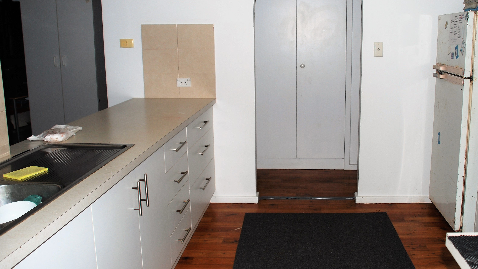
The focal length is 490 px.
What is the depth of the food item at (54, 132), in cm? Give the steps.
Endpoints: (27, 138), (81, 128)
Actual span ≈ 29.1 cm
Span in the image = sqrt((81 - 27)^2 + (138 - 128)^2) = 55 px
Distance from the camera = focal length * actual span / span in the image = 490 * 29.1 / 55 = 259.3 cm
